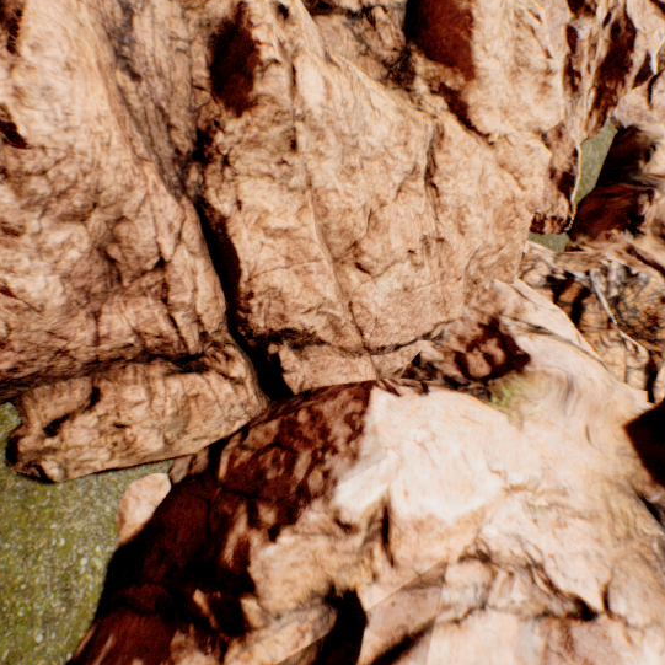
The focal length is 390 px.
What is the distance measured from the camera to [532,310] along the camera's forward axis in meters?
7.32

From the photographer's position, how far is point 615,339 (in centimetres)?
748

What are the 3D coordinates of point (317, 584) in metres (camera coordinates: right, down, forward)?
(-0.15, 2.66, 4.10)

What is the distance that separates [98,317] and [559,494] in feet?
22.6

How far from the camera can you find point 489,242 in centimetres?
719

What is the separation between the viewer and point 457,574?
4308mm

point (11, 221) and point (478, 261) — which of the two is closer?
point (11, 221)

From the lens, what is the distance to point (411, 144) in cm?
627

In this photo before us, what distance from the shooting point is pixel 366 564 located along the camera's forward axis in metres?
4.21

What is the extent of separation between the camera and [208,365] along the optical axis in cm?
614

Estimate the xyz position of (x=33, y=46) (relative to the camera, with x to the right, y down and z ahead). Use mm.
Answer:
(-2700, -2595, 3782)

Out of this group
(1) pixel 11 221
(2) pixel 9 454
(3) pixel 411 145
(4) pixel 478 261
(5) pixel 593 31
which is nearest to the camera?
(1) pixel 11 221

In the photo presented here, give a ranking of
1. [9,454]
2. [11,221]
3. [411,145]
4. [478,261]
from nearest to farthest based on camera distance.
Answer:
1. [11,221]
2. [9,454]
3. [411,145]
4. [478,261]

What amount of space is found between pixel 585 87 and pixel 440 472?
10.1 meters

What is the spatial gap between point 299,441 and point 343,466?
84 centimetres

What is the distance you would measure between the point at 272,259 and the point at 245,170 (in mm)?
1268

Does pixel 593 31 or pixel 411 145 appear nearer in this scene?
pixel 411 145

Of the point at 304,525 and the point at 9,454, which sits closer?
the point at 304,525

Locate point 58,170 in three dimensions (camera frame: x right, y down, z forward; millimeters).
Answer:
(-2740, -1623, 4139)

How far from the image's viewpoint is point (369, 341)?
6782mm

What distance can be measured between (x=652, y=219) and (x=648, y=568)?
8.16 metres

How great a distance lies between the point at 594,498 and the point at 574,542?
108 cm

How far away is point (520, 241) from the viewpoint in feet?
24.5
